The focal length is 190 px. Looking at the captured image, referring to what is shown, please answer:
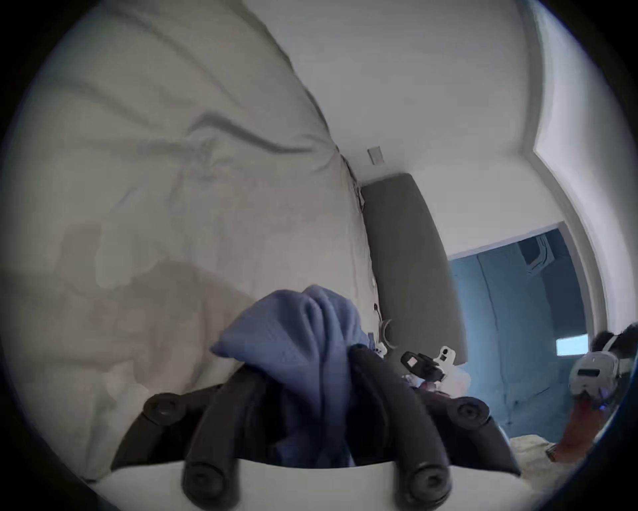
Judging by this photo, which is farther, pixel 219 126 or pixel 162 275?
pixel 219 126

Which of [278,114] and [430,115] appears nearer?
[278,114]

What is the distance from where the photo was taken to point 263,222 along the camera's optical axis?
30.8cm

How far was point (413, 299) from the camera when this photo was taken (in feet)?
3.394

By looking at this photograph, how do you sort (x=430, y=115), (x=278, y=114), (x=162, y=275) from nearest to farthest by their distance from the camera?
(x=162, y=275) < (x=278, y=114) < (x=430, y=115)

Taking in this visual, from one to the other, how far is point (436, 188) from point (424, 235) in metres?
0.551

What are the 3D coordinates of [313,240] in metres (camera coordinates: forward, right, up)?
(0.493, -0.014, 0.041)

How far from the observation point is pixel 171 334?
0.419 feet

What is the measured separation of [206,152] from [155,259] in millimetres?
164

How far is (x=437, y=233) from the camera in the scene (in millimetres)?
1164

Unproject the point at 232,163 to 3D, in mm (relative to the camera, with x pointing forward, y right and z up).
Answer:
(255, -138, 146)

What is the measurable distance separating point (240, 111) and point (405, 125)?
4.090 feet

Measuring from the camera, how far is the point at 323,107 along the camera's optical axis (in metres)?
0.971

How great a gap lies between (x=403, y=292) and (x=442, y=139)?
1.222m

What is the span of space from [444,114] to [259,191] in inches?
57.96

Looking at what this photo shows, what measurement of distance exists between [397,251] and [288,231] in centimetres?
103.7

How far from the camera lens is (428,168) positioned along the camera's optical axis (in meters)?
1.345

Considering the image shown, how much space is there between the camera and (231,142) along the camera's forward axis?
0.846 feet

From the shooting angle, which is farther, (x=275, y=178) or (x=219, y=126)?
(x=275, y=178)

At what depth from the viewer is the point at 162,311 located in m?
0.126

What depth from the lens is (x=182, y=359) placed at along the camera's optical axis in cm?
12.8

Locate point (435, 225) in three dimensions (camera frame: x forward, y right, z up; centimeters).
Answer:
(117.8, 83.2, 21.8)

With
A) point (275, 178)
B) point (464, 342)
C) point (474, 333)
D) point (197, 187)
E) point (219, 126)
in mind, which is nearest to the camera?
point (197, 187)
